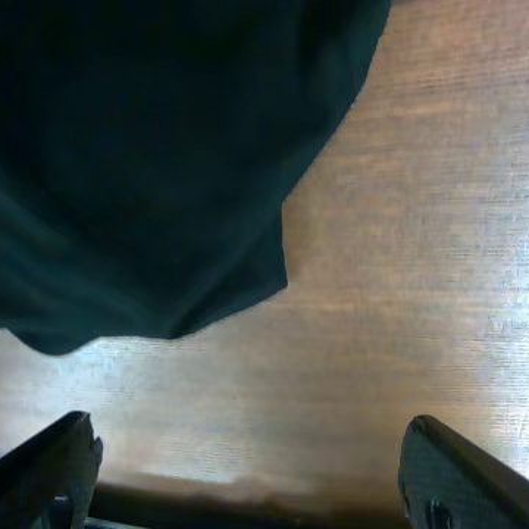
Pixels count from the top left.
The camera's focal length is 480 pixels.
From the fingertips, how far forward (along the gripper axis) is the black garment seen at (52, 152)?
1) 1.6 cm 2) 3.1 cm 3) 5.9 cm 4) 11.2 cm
4
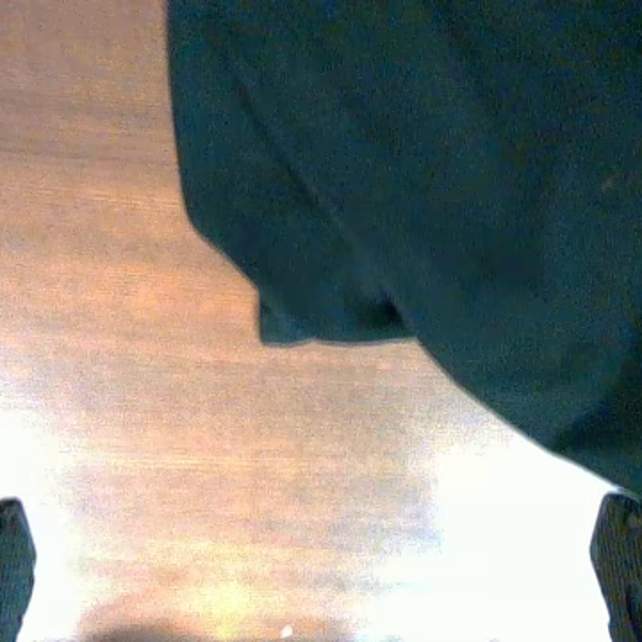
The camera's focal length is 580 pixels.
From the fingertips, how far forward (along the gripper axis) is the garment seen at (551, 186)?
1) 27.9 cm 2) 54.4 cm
1
